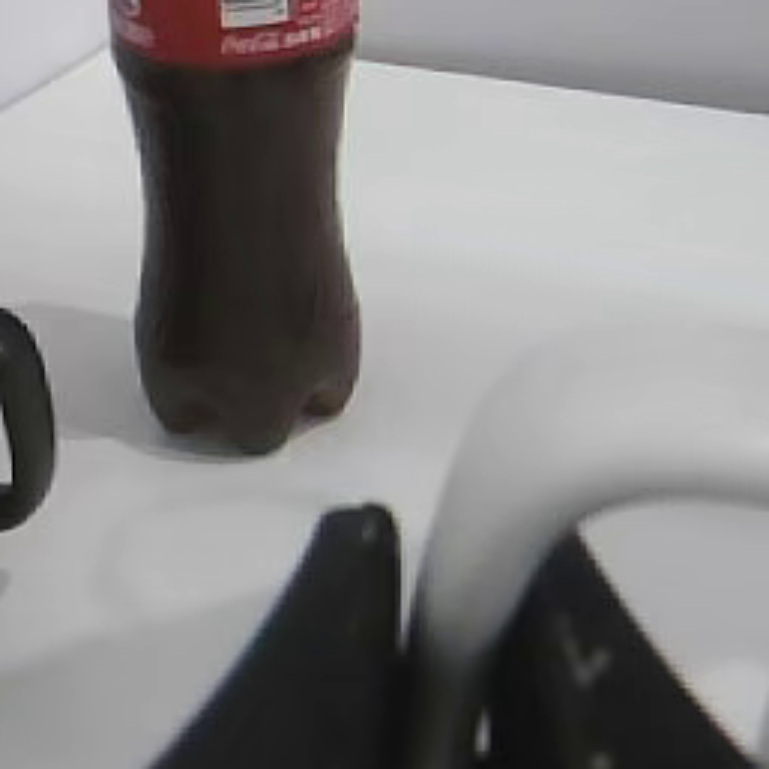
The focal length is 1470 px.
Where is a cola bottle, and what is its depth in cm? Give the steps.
Pixel: (234, 127)
Edge pixels: (112, 43), (354, 35)
Span in the image = √((354 − 112)² + (43 − 35)²) = 242 px
Real span ≈ 5.9 cm
Distance = focal length × real span ÷ span in the image = 1470 × 5.9 ÷ 242 = 35.8 cm
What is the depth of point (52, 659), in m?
0.326
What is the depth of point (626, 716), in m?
0.086
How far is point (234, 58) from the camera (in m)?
0.349
